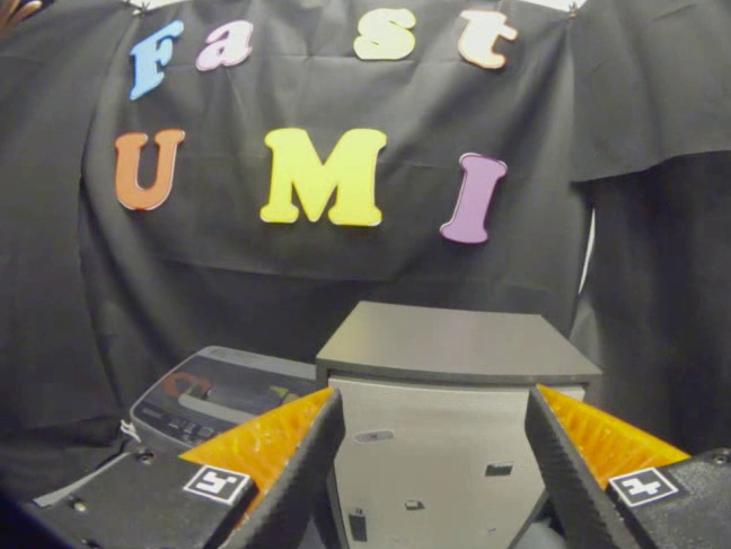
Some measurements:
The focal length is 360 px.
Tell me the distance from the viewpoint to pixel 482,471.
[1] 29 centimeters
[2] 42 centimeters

[2]

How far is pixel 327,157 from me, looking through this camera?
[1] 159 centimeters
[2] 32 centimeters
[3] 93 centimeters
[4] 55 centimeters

[3]

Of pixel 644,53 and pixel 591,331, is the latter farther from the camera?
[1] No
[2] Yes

[2]

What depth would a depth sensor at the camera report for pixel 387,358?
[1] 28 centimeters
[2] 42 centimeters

[2]

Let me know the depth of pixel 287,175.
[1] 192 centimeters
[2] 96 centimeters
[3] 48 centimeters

[2]

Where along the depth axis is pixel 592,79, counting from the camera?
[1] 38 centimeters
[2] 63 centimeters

[2]

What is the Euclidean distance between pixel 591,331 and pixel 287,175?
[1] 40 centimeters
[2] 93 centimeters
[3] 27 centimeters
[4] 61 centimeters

[2]

